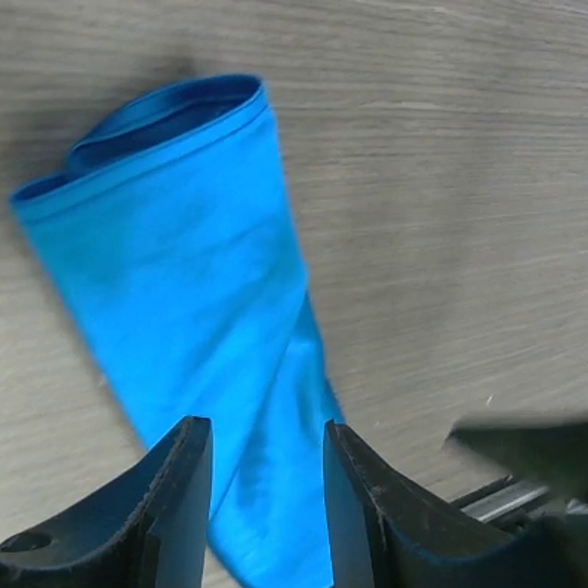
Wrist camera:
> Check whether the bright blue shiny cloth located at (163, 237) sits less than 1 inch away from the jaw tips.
Nope.
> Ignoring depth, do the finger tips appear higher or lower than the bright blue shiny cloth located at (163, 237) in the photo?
Lower.
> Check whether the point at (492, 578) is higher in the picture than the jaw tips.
Nope.
